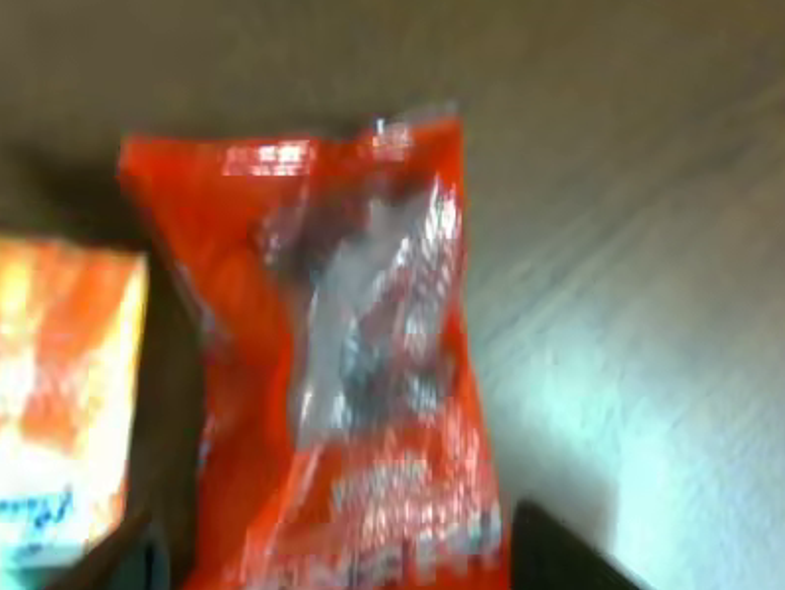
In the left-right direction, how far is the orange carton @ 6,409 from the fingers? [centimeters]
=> 8.0 centimeters to the left
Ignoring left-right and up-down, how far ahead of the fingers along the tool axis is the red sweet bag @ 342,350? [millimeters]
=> 85 millimeters
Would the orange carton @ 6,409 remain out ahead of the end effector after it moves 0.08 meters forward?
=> no
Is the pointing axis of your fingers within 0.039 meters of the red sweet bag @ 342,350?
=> yes
